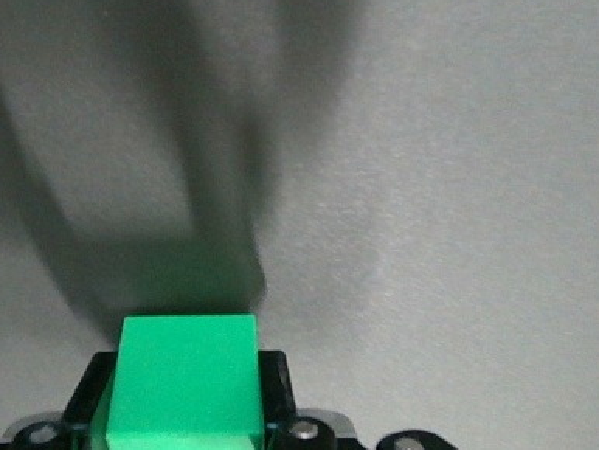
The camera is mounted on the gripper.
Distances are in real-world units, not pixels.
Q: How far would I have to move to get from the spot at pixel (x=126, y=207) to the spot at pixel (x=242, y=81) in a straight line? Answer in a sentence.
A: The direct distance between the spot at pixel (x=126, y=207) and the spot at pixel (x=242, y=81) works out to 4.1 cm.
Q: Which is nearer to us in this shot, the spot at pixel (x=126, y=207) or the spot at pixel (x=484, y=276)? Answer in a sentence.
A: Looking at the spot at pixel (x=126, y=207) and the spot at pixel (x=484, y=276), the camera sits closer to the spot at pixel (x=126, y=207).
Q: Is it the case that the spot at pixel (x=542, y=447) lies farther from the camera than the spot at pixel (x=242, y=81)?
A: Yes
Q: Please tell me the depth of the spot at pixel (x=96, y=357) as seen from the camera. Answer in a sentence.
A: The distance between the lens and the spot at pixel (x=96, y=357) is 15.4 cm.
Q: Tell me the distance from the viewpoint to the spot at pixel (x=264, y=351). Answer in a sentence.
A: The z-distance from the camera to the spot at pixel (x=264, y=351) is 16.1 cm.
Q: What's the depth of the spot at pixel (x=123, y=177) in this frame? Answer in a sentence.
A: The z-distance from the camera to the spot at pixel (x=123, y=177) is 12.8 cm.
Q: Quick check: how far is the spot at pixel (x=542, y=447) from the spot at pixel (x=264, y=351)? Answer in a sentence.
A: The Euclidean distance from the spot at pixel (x=542, y=447) to the spot at pixel (x=264, y=351) measures 11.4 cm.
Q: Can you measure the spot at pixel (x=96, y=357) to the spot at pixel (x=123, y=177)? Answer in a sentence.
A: The direct distance between the spot at pixel (x=96, y=357) and the spot at pixel (x=123, y=177) works out to 5.4 cm.
